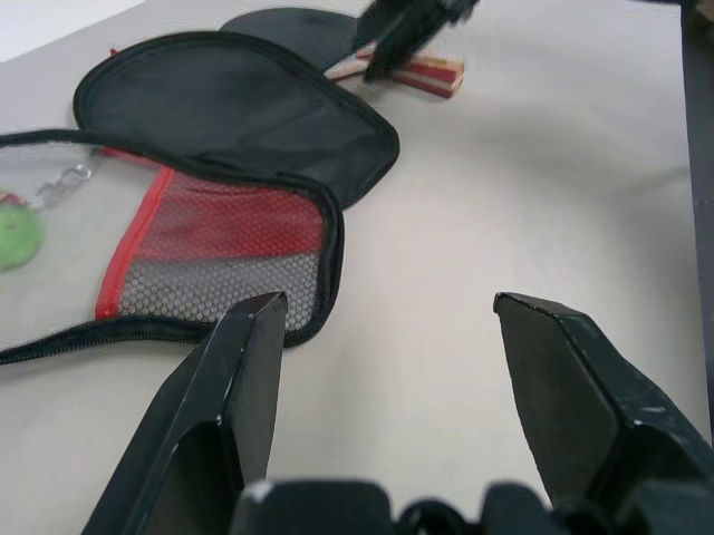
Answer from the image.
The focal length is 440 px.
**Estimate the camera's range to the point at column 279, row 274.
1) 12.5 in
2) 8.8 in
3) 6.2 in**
2

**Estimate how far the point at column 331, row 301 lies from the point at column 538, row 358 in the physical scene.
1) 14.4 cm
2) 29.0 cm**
1

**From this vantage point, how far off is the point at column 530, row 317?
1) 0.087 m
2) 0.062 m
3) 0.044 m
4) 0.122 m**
1

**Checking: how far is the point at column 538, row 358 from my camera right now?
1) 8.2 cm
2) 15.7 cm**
1

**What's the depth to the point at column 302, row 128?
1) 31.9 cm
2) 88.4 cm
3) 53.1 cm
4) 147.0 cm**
1

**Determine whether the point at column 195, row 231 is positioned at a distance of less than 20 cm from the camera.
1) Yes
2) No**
2

